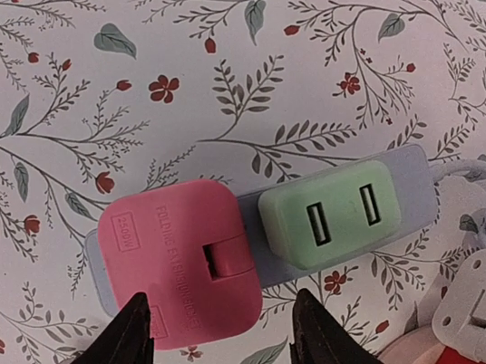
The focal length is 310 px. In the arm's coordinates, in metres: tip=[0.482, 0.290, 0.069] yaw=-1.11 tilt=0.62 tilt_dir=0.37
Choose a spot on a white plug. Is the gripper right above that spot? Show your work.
White plug: at (461, 322)
Going straight down, the gripper lands at: (218, 294)
Error right in the image ≈ 0.122 m
Error up in the image ≈ -0.036 m
Image right, in the arm's axes = (cos(yaw), sin(yaw)) = (cos(-1.11), sin(-1.11)) = (0.445, -0.896)
Image up, in the arm's axes = (-sin(yaw), cos(yaw)) = (0.896, 0.445)
Move = error right * image right + error up * image up = 0.122 * (0.445, -0.896) + (-0.036) * (0.896, 0.445) = (0.022, -0.125) m
New position = tip + move = (0.482, 0.290) + (0.022, -0.125) = (0.504, 0.165) m
Distance to move = sqrt(0.022^2 + (-0.125)^2) = 0.127 m
Lined up (within 0.02 m)? 0.127 >= 0.02, so no
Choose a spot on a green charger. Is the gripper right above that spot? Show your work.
Green charger: at (325, 216)
Going straight down, the gripper lands at: (218, 294)
Error right in the image ≈ 0.031 m
Error up in the image ≈ 0.029 m
Image right, in the arm's axes = (cos(yaw), sin(yaw)) = (cos(-1.11), sin(-1.11)) = (0.445, -0.896)
Image up, in the arm's axes = (-sin(yaw), cos(yaw)) = (0.896, 0.445)
Move = error right * image right + error up * image up = 0.031 * (0.445, -0.896) + 0.029 * (0.896, 0.445) = (0.040, -0.015) m
New position = tip + move = (0.482, 0.290) + (0.040, -0.015) = (0.522, 0.275) m
Distance to move = sqrt(0.040^2 + (-0.015)^2) = 0.043 m
Lined up (within 0.02 m)? 0.043 >= 0.02, so no
